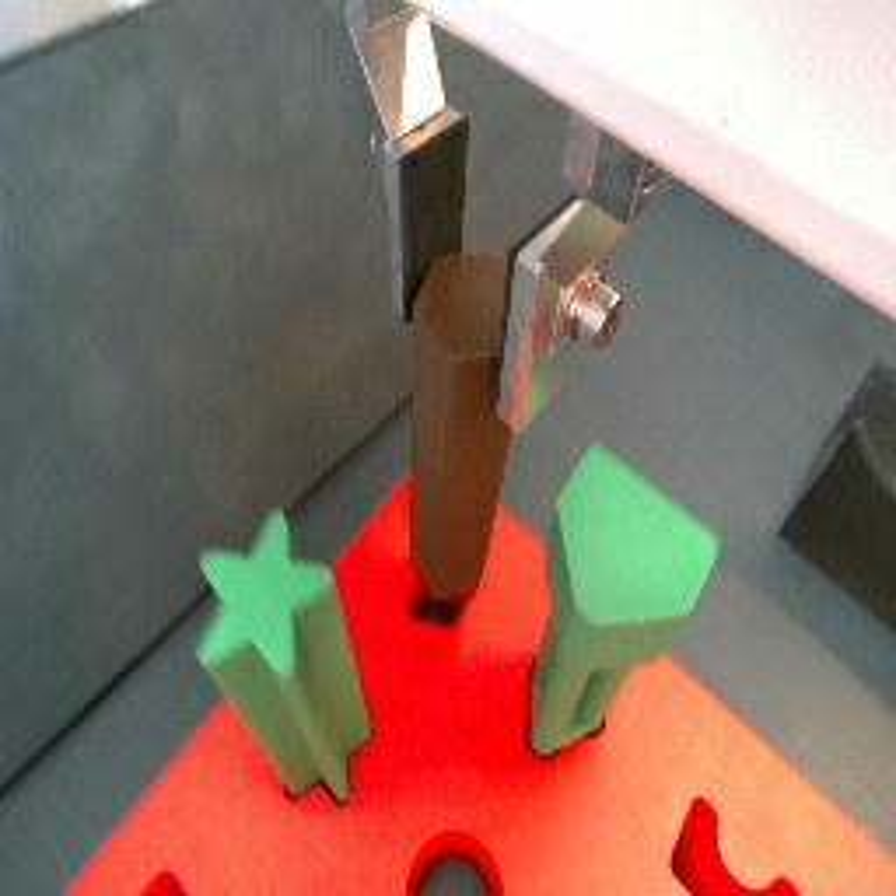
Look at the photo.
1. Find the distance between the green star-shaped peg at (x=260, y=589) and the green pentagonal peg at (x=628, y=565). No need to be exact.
96 millimeters
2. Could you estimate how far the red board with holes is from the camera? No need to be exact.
212 millimeters
